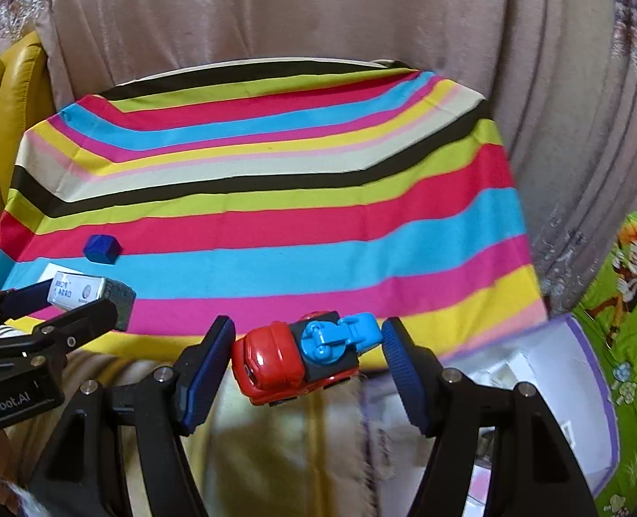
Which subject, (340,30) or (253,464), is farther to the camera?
(340,30)

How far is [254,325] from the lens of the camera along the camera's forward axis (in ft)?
0.77

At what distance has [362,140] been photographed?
46.2 centimetres

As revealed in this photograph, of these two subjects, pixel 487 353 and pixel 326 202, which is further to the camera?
pixel 326 202

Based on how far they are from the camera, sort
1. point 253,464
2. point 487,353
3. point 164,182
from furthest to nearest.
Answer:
point 164,182 → point 487,353 → point 253,464

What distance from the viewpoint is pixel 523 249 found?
0.28 m

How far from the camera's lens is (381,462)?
154mm

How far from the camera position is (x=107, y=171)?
0.43 meters

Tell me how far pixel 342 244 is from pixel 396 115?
331 mm

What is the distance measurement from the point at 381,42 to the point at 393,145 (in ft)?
1.08

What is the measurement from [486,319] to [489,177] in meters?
0.17

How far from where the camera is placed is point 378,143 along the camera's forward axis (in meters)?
0.44

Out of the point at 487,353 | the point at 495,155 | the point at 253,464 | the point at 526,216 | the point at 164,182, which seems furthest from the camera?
the point at 526,216

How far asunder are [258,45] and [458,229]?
0.57 meters

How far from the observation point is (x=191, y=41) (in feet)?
1.42

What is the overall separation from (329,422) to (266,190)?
309 mm

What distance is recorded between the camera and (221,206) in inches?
13.66

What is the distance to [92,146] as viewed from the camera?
0.41 m

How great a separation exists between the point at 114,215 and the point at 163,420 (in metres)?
0.40

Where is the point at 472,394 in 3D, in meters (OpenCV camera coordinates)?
(0.045, 0.040, 0.064)

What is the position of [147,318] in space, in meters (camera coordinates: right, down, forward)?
(-0.168, 0.061, 0.231)

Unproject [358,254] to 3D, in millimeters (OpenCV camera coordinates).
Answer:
(43, -4, 297)

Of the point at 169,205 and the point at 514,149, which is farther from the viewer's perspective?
the point at 514,149
